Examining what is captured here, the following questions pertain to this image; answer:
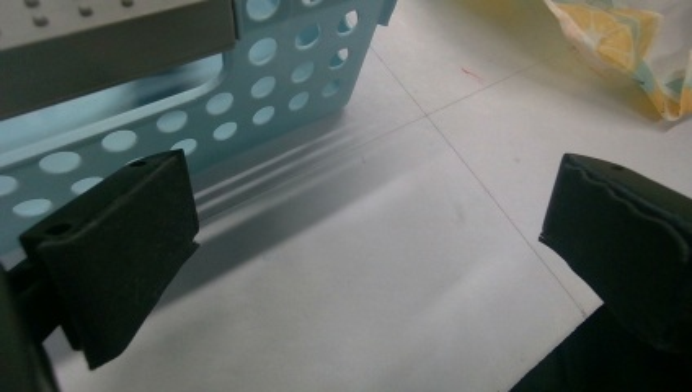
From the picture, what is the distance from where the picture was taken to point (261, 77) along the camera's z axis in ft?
0.361

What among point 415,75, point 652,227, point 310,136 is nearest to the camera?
point 652,227

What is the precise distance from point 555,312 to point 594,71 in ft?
0.500

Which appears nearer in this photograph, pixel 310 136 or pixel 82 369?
pixel 82 369

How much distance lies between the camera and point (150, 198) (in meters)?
0.070

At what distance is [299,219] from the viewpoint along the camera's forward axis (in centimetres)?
13.8

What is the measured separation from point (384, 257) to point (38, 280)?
104mm

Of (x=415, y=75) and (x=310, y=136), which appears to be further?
(x=415, y=75)

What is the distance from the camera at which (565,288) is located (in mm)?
143

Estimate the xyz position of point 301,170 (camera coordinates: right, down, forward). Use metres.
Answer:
(-0.019, -0.011, 0.147)

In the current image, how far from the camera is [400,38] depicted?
191mm

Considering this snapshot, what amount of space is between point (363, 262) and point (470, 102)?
10.2 cm

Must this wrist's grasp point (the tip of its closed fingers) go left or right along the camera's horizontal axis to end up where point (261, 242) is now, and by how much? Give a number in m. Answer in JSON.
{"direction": "left", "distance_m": 0.036}

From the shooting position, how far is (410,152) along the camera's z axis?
0.523 ft

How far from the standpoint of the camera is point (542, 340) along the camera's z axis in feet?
0.434

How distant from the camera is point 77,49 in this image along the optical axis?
5.9cm

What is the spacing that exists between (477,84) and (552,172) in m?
0.059

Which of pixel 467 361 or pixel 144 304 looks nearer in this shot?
pixel 144 304

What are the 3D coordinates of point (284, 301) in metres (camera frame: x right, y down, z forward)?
(-0.021, 0.037, 0.124)

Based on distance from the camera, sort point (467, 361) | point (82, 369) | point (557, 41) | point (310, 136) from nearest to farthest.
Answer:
point (82, 369), point (467, 361), point (310, 136), point (557, 41)

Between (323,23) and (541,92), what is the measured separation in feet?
0.466

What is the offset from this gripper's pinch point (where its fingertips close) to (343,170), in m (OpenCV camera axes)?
(-0.006, -0.006, 0.042)

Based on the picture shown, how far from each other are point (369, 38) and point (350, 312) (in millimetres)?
98

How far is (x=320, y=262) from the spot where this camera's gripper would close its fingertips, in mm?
40

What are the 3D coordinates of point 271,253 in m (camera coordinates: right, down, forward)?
(-0.027, 0.021, 0.130)

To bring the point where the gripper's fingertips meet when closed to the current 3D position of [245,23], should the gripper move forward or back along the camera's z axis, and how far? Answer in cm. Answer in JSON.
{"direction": "back", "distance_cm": 2.1}

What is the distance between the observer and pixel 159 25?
0.063m
